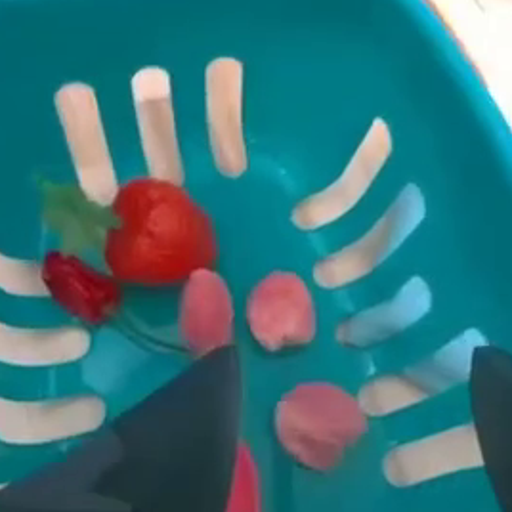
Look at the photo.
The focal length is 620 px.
| true distance the basket located at (x=249, y=64) to the red strawberry located at (x=85, y=291) | 100 millimetres. |
| depth to the red strawberry located at (x=85, y=291) | 217 millimetres. |
| the red strawberry located at (x=85, y=291) breadth | 18 millimetres. |
| measured depth of the basket located at (x=249, y=64) | 224 millimetres. |
| longest extent of the red strawberry located at (x=85, y=291) | 29 millimetres. |
